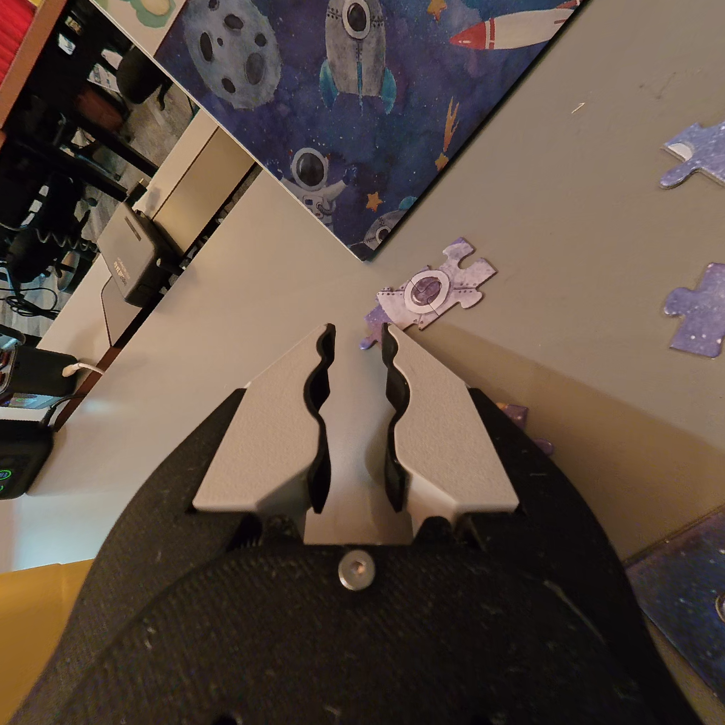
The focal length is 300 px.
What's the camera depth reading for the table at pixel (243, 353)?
20.8 centimeters
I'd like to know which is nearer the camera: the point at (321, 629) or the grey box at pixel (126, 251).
the point at (321, 629)
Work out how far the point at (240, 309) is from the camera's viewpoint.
22.0 centimeters
